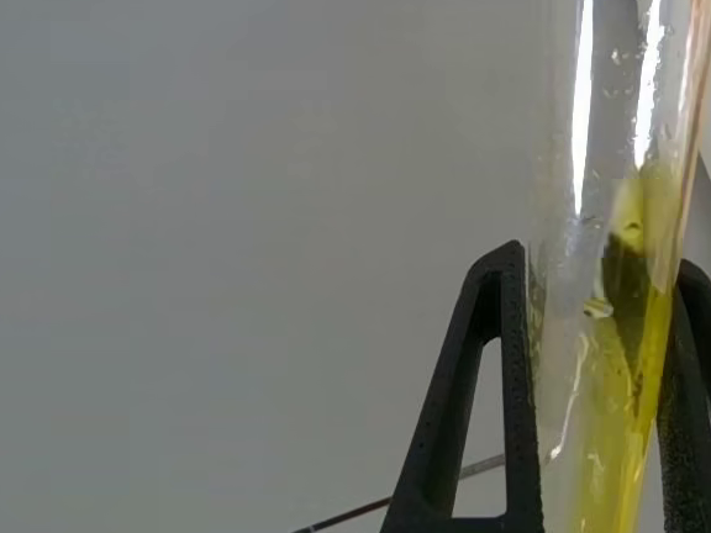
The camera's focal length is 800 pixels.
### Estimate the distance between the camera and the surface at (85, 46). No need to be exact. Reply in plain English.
Depth: 418 mm.

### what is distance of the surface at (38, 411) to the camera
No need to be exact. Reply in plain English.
Its depth is about 379 mm.

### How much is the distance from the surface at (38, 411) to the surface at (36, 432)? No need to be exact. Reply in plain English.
They're about 9 mm apart.

